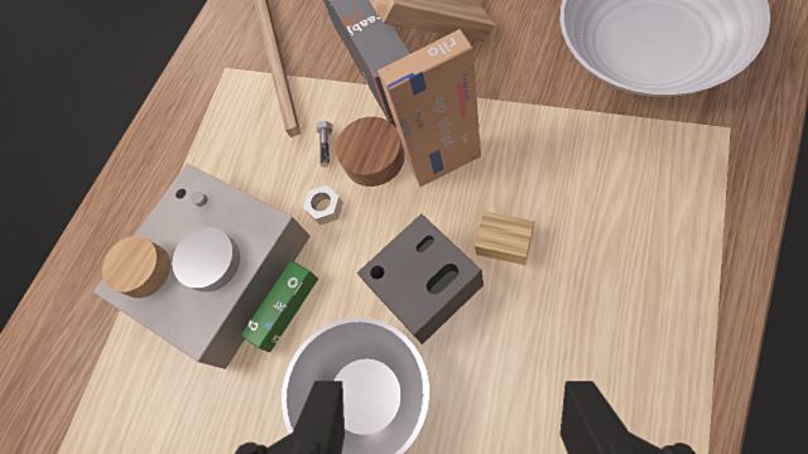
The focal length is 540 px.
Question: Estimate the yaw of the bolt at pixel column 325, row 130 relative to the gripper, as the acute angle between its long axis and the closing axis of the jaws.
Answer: roughly 86°

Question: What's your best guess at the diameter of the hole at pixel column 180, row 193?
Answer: roughly 0.9 cm

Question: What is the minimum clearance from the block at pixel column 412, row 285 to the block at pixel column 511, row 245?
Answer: roughly 1.2 cm

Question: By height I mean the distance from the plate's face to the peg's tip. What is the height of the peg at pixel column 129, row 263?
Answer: roughly 1.8 cm

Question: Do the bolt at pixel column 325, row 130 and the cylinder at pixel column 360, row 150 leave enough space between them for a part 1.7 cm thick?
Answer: nope

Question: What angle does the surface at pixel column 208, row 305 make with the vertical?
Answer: roughly 90°

